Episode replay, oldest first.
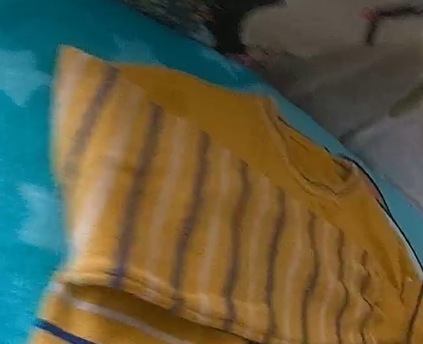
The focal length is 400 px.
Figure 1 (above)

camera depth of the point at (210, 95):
13.4 inches
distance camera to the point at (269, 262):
10.9 inches
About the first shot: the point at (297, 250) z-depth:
12.0 inches
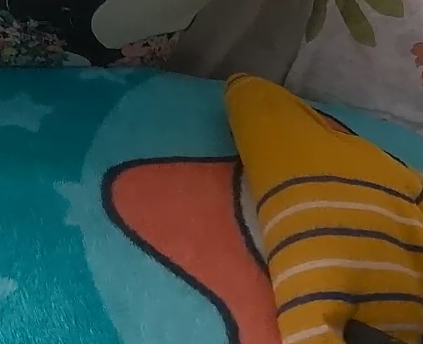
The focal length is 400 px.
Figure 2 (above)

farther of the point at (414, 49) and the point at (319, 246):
The point at (414, 49)
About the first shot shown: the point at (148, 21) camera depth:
14.6 inches
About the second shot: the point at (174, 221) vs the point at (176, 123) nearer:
The point at (174, 221)
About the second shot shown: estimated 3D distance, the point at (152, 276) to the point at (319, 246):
4.5 inches
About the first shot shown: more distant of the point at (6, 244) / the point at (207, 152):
The point at (207, 152)
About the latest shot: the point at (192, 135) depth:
14.5 inches
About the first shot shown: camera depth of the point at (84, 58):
9.9 inches
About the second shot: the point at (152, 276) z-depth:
10.1 inches
